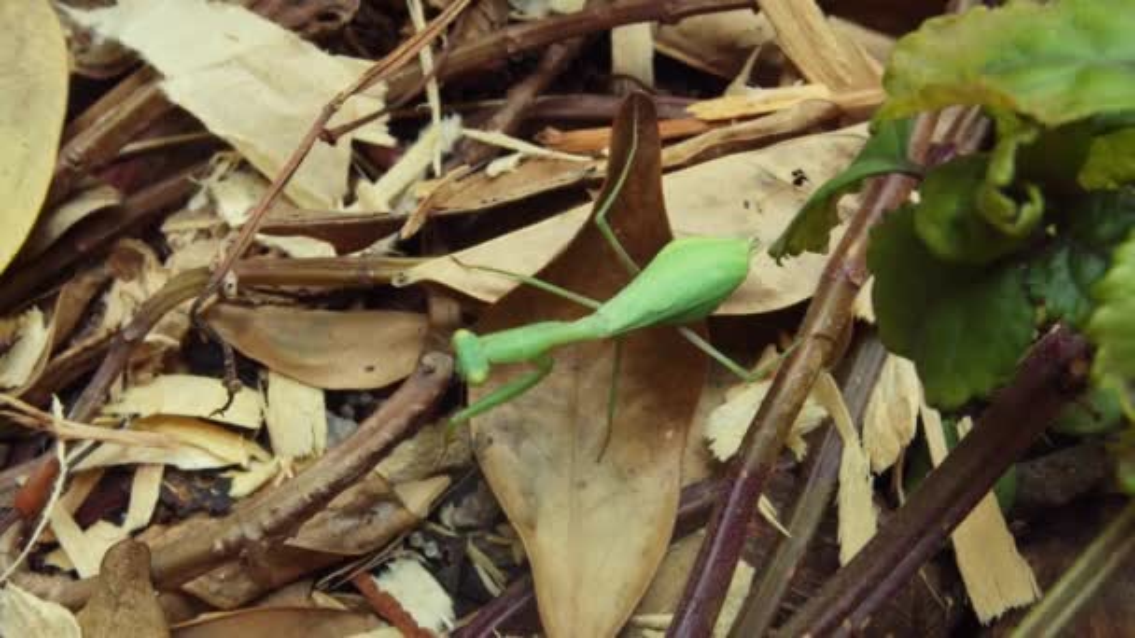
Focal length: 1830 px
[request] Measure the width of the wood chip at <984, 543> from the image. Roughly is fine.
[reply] 1 centimeter
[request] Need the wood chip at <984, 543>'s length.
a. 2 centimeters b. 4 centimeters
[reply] b
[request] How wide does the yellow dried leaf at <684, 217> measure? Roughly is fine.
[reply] 3 centimeters
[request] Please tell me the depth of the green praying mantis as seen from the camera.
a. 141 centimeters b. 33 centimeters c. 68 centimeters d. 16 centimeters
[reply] b
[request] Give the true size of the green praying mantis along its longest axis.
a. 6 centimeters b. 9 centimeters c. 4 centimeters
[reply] a
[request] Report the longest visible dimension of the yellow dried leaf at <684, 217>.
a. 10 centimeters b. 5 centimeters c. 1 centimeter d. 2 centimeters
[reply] a
